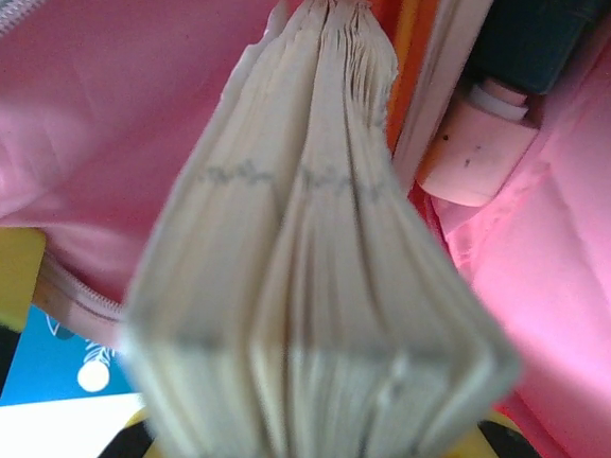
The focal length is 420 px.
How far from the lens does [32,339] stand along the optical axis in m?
0.68

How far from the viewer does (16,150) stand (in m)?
0.15

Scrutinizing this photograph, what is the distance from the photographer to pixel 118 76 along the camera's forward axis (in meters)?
0.15

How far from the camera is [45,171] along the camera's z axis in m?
0.16

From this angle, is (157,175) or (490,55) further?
(490,55)

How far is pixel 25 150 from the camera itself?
15.4cm

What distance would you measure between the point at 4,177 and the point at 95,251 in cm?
4.4

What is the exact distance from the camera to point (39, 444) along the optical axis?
0.63 metres

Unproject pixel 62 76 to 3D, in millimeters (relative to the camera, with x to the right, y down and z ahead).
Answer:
(-87, -54, 148)

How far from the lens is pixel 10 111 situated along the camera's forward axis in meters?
0.15

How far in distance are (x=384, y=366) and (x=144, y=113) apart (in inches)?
5.76

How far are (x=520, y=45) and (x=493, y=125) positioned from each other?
4.7cm

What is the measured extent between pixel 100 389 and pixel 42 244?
1.940ft

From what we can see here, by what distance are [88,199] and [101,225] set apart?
12 mm

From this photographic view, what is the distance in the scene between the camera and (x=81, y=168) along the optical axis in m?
0.17

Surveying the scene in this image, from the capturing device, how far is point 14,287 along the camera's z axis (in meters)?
0.16

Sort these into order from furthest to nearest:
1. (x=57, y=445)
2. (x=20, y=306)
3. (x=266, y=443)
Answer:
(x=57, y=445) > (x=20, y=306) > (x=266, y=443)

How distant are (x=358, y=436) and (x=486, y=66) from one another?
0.26 meters

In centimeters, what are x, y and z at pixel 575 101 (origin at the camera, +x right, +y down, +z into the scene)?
(14.9, -7.1, 22.5)

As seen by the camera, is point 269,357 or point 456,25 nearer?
point 269,357

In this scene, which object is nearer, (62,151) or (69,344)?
(62,151)

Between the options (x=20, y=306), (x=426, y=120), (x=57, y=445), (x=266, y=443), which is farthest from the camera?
(x=57, y=445)

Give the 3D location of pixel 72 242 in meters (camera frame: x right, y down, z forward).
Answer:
(-0.098, 0.006, 0.176)
